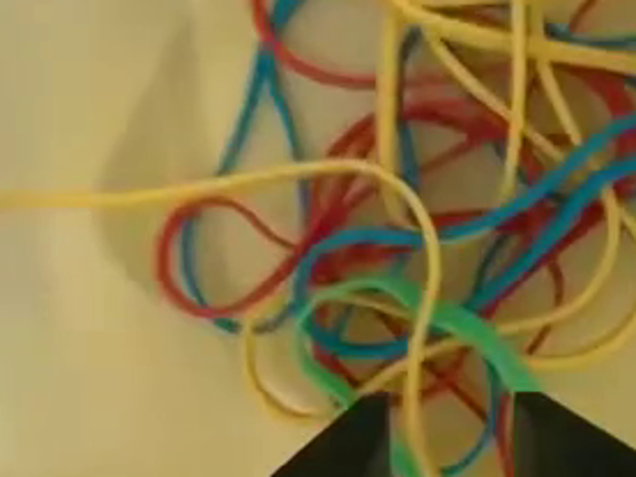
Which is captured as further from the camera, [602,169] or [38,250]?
[38,250]

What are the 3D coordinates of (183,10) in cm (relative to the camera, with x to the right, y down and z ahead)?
(-2.6, -4.5, 15.5)

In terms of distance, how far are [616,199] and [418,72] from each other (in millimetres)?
43

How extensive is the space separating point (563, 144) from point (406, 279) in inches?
1.50

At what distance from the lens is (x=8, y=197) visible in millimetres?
174

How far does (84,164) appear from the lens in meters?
0.17

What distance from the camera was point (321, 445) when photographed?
0.09 metres

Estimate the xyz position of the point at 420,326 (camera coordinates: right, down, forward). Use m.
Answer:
(0.019, 0.016, 0.137)

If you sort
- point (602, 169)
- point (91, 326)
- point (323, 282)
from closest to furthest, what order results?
point (602, 169)
point (323, 282)
point (91, 326)

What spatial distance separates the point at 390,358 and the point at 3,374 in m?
0.10

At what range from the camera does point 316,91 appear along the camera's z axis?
0.15 meters

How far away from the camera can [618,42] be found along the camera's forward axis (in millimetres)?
131

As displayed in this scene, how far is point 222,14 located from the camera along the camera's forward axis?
0.15m

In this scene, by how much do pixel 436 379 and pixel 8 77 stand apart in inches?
4.37

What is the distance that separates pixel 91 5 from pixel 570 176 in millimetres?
102

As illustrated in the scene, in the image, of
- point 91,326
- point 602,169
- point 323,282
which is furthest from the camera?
point 91,326

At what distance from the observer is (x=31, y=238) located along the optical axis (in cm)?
17.5

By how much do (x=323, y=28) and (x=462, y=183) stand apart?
4.0 centimetres

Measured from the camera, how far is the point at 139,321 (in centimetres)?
17.1

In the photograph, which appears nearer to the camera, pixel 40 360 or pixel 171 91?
pixel 171 91

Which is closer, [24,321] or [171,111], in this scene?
[171,111]

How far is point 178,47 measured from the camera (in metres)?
0.16

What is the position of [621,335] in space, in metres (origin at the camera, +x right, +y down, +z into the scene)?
(0.057, 0.018, 0.135)
